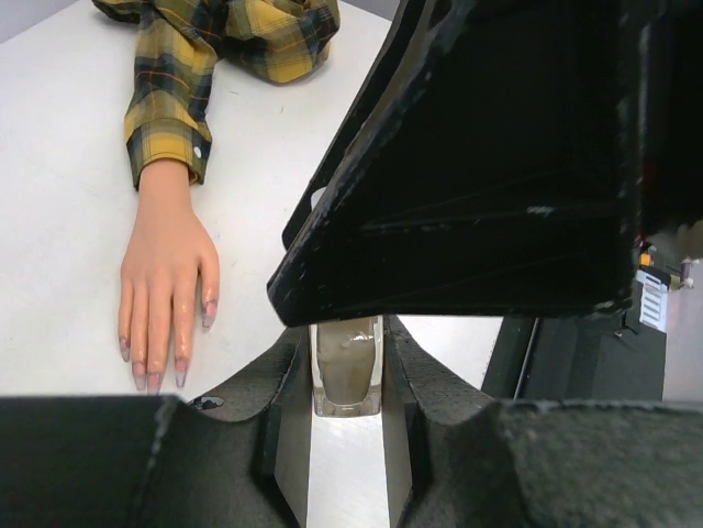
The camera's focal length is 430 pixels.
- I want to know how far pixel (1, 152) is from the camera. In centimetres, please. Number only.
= 46
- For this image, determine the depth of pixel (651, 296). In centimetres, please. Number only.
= 48
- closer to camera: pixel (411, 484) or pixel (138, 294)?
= pixel (411, 484)
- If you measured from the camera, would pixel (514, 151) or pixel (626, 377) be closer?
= pixel (514, 151)
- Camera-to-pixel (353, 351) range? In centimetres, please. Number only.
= 11
